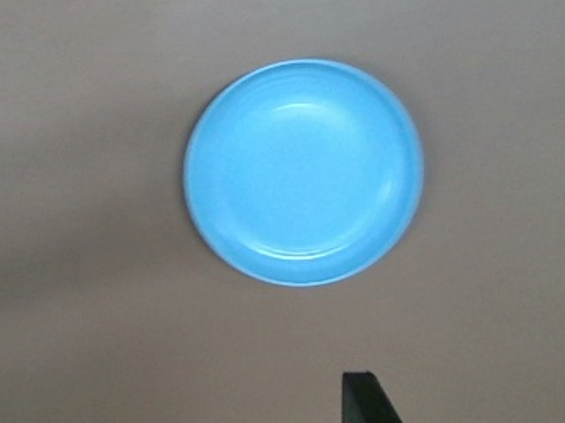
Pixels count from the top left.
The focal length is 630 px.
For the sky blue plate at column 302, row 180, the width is 8 inches.
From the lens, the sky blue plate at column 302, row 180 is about 22 inches away.
